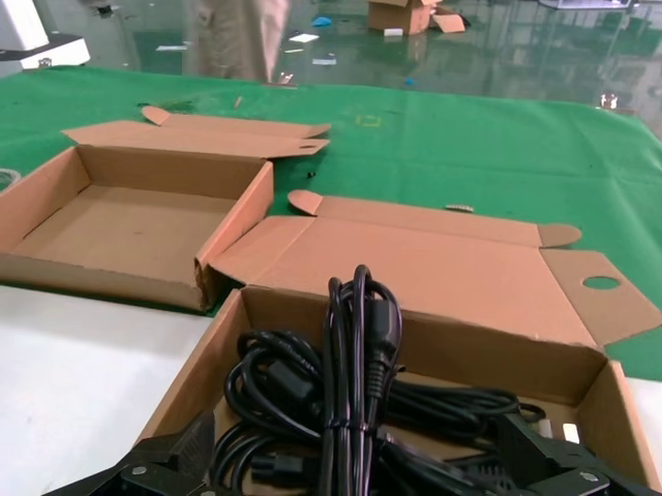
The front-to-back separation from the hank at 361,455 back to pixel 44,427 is eight centimetres.
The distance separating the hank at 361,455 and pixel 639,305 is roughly twenty-three centimetres.
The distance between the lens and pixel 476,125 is sixty-five centimetres.
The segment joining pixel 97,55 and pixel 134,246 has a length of three hundred eighty-seven centimetres.
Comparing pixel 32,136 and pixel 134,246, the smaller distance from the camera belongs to pixel 134,246.
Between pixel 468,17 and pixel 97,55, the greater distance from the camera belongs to pixel 468,17.
